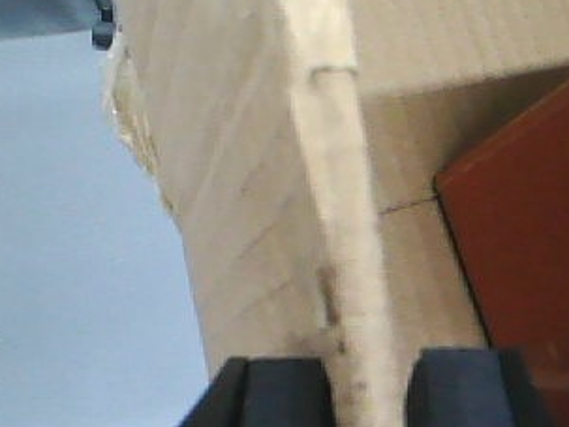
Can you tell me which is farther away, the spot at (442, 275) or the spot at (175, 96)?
the spot at (442, 275)
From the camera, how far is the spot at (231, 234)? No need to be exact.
154 millimeters
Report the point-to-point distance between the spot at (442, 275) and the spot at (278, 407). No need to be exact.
204 millimeters
